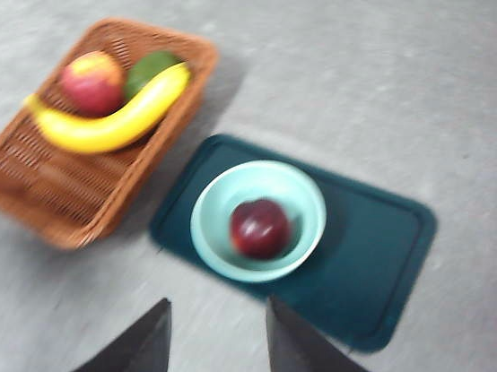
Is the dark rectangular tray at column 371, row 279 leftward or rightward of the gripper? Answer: right
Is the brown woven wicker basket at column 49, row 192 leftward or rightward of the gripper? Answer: left
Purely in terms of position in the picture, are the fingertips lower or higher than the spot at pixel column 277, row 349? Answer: higher
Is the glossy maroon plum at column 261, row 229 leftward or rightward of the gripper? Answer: right
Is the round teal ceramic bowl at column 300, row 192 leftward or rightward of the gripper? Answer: right
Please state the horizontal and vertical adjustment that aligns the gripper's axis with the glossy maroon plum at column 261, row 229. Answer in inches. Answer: 1.6 inches right, then 2.8 inches down
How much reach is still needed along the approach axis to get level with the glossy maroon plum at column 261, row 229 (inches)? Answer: 9.0 inches
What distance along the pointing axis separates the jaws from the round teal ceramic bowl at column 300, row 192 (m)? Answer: 0.265 meters
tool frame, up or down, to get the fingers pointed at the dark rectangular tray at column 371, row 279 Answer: down
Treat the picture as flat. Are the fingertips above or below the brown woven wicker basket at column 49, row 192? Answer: below
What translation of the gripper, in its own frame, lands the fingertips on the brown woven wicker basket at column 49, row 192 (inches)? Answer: 8.0 inches left, then 3.2 inches down, then 14.3 inches forward
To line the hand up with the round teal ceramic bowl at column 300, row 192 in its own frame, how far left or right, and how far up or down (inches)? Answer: 3.1 inches right, then 1.9 inches down
